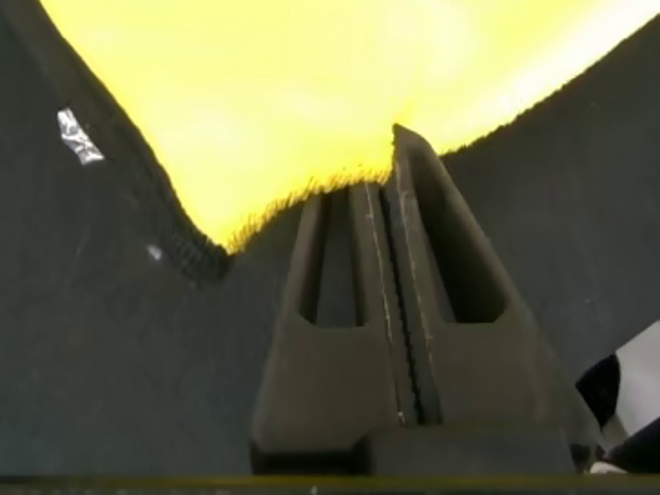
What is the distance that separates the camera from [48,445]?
0.803 feet

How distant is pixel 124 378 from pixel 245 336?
0.185 feet

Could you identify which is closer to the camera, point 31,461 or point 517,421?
point 517,421

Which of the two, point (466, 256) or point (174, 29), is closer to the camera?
point (466, 256)

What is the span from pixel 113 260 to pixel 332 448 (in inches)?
7.76

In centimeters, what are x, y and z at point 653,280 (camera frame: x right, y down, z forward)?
(17.4, 1.7, 33.3)

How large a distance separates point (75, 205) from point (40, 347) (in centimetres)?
6.3

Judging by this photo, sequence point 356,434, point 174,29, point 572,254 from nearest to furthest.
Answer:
point 356,434
point 174,29
point 572,254

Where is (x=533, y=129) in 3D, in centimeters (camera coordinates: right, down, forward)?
(10.6, -6.2, 31.2)

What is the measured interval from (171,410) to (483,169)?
0.19 metres

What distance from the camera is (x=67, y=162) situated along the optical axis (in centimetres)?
24.7

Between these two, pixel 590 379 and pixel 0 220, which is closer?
pixel 0 220

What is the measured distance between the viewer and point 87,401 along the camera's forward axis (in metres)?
0.25

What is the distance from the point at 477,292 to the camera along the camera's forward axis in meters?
0.10

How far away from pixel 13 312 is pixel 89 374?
42mm

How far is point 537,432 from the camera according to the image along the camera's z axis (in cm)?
8.0

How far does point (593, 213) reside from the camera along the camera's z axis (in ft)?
1.06

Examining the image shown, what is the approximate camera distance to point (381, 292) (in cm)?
10.0

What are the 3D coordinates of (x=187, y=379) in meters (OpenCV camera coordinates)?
(-0.064, 0.059, 0.262)

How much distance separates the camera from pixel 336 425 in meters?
0.08

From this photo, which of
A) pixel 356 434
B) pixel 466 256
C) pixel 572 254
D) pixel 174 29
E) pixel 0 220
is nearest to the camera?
pixel 356 434

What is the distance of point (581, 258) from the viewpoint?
0.32m
